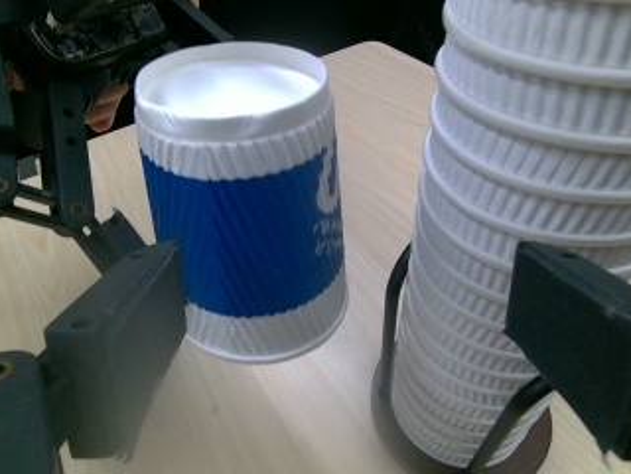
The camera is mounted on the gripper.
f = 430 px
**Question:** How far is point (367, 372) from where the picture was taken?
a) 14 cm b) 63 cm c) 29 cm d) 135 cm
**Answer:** c) 29 cm

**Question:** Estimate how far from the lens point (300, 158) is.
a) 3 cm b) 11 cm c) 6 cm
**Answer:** b) 11 cm

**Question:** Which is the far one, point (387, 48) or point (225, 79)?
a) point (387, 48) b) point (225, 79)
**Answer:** a) point (387, 48)

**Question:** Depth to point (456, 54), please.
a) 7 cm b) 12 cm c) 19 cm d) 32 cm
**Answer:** b) 12 cm

